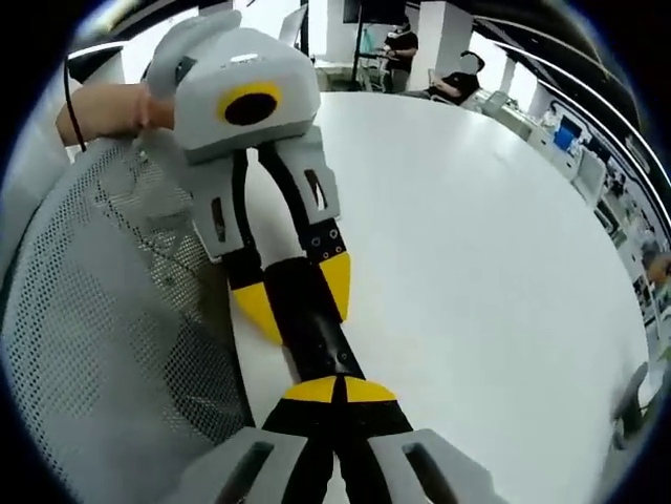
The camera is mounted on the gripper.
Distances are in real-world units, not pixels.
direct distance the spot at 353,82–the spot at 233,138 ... 90 inches
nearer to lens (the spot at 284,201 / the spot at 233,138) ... The spot at 233,138
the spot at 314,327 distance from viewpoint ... 6 inches
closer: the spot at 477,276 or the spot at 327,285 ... The spot at 327,285
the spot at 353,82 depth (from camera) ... 61 inches
